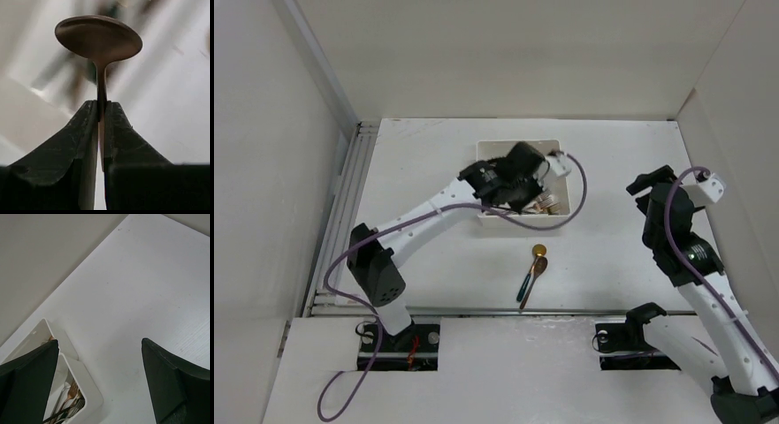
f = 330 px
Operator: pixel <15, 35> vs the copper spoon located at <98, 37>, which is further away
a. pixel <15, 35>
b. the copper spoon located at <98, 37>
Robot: a
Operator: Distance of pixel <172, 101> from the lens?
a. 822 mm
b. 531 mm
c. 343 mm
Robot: c
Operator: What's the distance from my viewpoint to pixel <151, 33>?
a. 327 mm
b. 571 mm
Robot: a
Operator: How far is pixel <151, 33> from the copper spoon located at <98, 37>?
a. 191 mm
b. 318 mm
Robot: a
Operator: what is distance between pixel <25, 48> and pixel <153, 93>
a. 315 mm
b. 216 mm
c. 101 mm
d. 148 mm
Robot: d
